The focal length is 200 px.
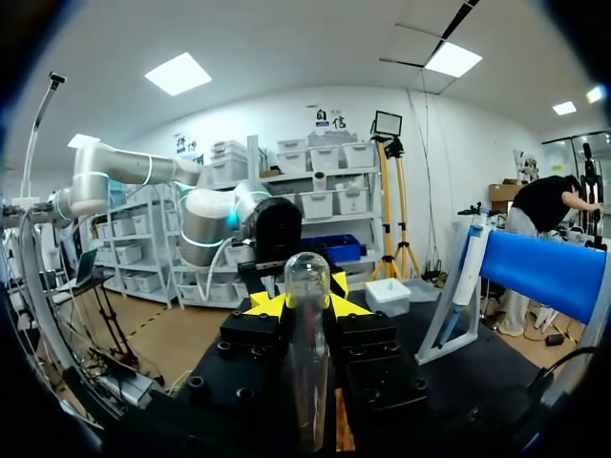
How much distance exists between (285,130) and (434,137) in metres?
2.006

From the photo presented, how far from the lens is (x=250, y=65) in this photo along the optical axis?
5.225 ft

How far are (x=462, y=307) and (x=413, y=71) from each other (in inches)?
105.81

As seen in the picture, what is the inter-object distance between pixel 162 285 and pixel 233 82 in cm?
261.7

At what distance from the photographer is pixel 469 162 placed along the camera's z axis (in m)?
2.190

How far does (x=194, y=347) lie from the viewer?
4.181ft

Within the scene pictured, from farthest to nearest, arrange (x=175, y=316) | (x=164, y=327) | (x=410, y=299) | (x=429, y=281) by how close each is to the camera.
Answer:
(x=429, y=281) > (x=175, y=316) > (x=164, y=327) > (x=410, y=299)

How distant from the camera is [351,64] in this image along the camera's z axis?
1715mm

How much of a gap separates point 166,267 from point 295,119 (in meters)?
2.537

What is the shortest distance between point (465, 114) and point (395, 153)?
1.945 metres

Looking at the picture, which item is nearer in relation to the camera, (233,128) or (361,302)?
(361,302)

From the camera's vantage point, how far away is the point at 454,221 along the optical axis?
1.947 meters

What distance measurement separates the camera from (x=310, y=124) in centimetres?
225.0

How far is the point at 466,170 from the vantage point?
2201 mm

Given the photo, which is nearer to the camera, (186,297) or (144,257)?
(186,297)

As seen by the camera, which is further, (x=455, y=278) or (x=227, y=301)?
(x=227, y=301)

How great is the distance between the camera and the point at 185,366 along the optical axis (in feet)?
3.335

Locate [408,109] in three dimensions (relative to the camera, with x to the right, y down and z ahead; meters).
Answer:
(1.337, -1.544, 2.178)

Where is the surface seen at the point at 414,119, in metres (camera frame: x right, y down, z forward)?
(1.416, -1.391, 2.185)

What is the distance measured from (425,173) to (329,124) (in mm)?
1361

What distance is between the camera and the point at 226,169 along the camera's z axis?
1802 mm

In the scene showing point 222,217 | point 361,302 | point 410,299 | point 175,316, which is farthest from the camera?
point 175,316

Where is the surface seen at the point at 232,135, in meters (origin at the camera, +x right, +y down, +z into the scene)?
(-0.991, -1.122, 2.290)
